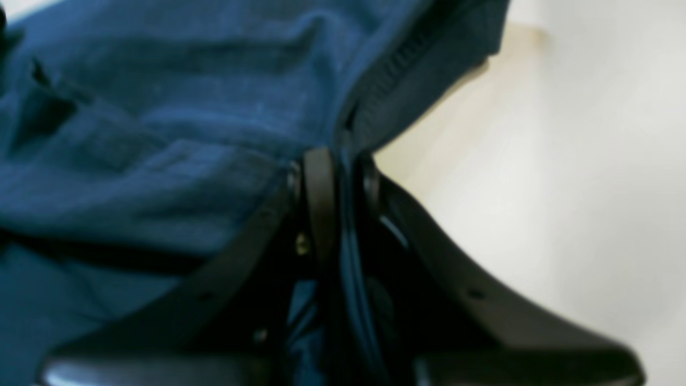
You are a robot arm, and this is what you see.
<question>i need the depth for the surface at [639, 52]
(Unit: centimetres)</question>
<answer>10.4 cm</answer>
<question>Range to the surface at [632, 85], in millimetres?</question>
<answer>103 mm</answer>
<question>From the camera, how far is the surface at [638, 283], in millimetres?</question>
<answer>95 mm</answer>
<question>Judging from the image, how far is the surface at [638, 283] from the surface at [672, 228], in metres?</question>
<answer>0.023 m</answer>
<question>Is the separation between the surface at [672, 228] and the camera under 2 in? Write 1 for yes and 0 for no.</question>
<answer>0</answer>
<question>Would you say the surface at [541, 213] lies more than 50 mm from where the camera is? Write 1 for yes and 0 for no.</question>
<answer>1</answer>
